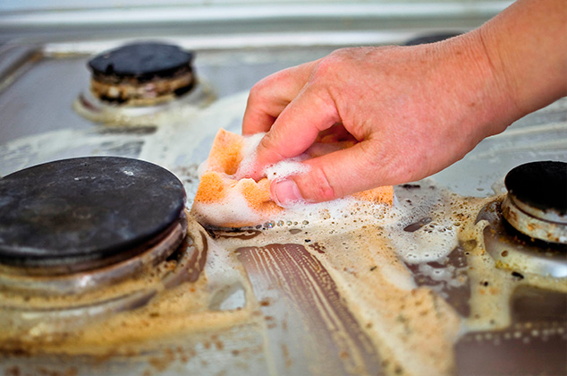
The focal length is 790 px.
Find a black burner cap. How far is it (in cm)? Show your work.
Location: (141, 61)
Opposite edges: (88, 64), (192, 58)
Size in pixels = sqrt((192 - 88)^2 + (64 - 58)^2) = 104 px
True size: about 7.8 cm
Distance = focal length * true size / size in pixels = 790 * 7.8 / 104 = 59.2 cm
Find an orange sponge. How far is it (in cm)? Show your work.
Location: (247, 192)
Opposite edges: (198, 186), (392, 188)
Size in pixels = sqrt((392 - 198)^2 + (188 - 186)^2) = 194 px
True size: about 10.5 cm
Distance = focal length * true size / size in pixels = 790 * 10.5 / 194 = 42.8 cm
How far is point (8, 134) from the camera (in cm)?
54.1
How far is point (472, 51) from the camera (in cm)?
39.2
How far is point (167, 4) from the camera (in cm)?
72.1
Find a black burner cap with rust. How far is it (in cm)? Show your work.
Location: (141, 73)
Opposite edges: (91, 78), (192, 69)
Size in pixels = sqrt((192 - 91)^2 + (78 - 69)^2) = 101 px
True size: about 7.6 cm
Distance = focal length * true size / size in pixels = 790 * 7.6 / 101 = 59.4 cm
